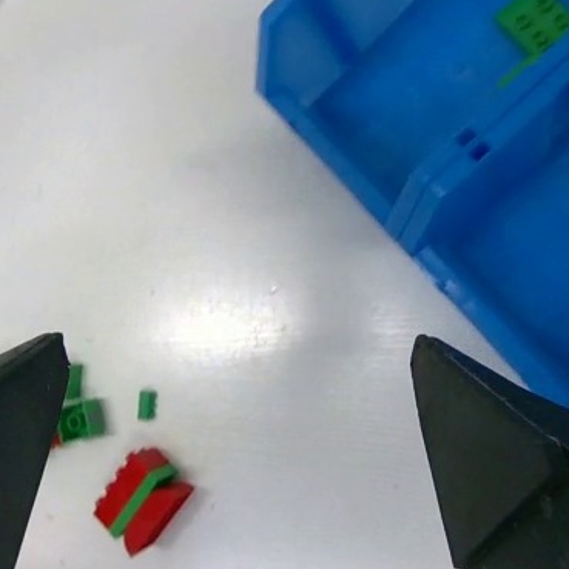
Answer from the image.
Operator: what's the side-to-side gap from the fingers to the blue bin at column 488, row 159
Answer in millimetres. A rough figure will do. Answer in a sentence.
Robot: That's 124 mm to the right.
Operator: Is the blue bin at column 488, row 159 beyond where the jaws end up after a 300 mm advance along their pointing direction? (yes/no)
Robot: no
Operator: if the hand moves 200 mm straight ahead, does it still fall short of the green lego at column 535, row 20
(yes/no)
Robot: yes
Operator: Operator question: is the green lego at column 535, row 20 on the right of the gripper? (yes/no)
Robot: yes
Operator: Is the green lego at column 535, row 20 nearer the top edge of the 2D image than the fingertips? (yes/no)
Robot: Yes.
